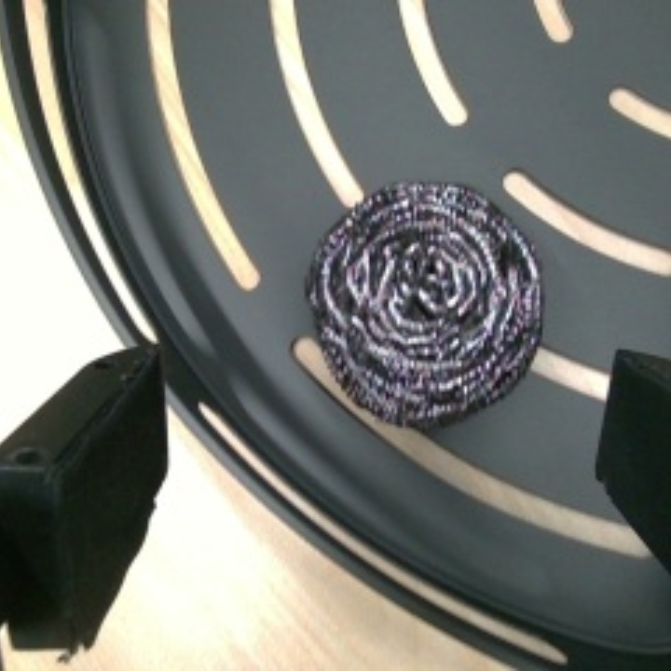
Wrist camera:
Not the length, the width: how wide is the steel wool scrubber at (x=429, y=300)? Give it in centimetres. 5.6 cm
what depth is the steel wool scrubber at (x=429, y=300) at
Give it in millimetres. 143 mm
